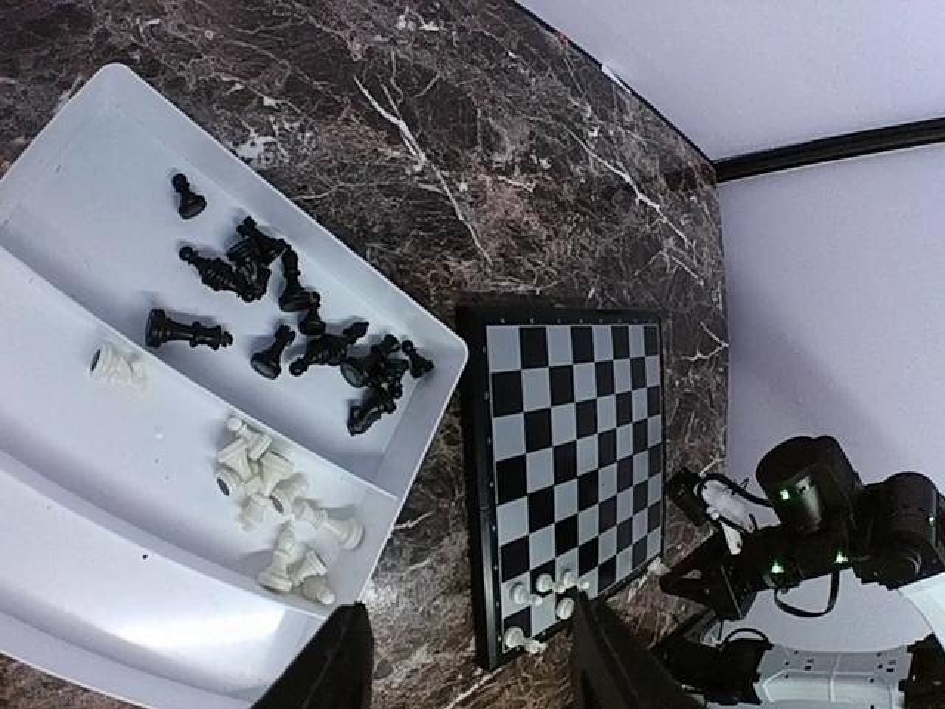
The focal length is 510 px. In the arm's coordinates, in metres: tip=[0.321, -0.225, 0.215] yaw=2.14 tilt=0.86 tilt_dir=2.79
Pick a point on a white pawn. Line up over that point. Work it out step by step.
White pawn: pixel (273, 576)
Where the gripper would land: (471, 625)
Offset right in the image: about 0.025 m (measured parallel to the ground, though from here the point appears left of the landing spot)
Offset up in the image: about -0.053 m (measured parallel to the ground, though from here the point appears above the landing spot)
Image right, in the arm's axes = (cos(yaw), sin(yaw)) = (cos(2.14), sin(2.14)) = (-0.539, 0.842)
Image up, in the arm's axes = (-sin(yaw), cos(yaw)) = (-0.842, -0.539)
Move = offset right * image right + offset up * image up = 0.025 * (-0.539, 0.842) + (-0.053) * (-0.842, -0.539) = (0.031, 0.050) m
Goal = tip + move = (0.321, -0.225) + (0.031, 0.050) = (0.352, -0.175) m
Distance to move = sqrt(0.031^2 + 0.050^2) = 0.059 m
Lined up already (within 0.02 m)? 0.059 >= 0.02, so no
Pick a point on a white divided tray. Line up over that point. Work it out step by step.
White divided tray: pixel (93, 232)
Where the gripper would land: (471, 625)
Offset right in the image: about -0.068 m
Offset up in the image: about 0.125 m
Image right, in the arm's axes = (cos(yaw), sin(yaw)) = (cos(2.14), sin(2.14)) = (-0.539, 0.842)
Image up, in the arm's axes = (-sin(yaw), cos(yaw)) = (-0.842, -0.539)
Move = offset right * image right + offset up * image up = -0.068 * (-0.539, 0.842) + 0.125 * (-0.842, -0.539) = (-0.069, -0.125) m
Goal = tip + move = (0.321, -0.225) + (-0.069, -0.125) = (0.252, -0.350) m
Distance to move = sqrt((-0.069)^2 + (-0.125)^2) = 0.143 m
Lined up already (within 0.02 m)? 0.143 >= 0.02, so no
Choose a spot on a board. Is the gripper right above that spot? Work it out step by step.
Board: pixel (563, 384)
Where the gripper would land: (471, 625)
Offset right in the image: about 0.267 m
Offset up in the image: about 0.049 m
Image right, in the arm's axes = (cos(yaw), sin(yaw)) = (cos(2.14), sin(2.14)) = (-0.539, 0.842)
Image up, in the arm's axes = (-sin(yaw), cos(yaw)) = (-0.842, -0.539)
Move = offset right * image right + offset up * image up = 0.267 * (-0.539, 0.842) + 0.049 * (-0.842, -0.539) = (-0.185, 0.198) m
Goal = tip + move = (0.321, -0.225) + (-0.185, 0.198) = (0.136, -0.027) m
Distance to move = sqrt((-0.185)^2 + 0.198^2) = 0.271 m
Lined up (within 0.02 m)? 0.271 >= 0.02, so no
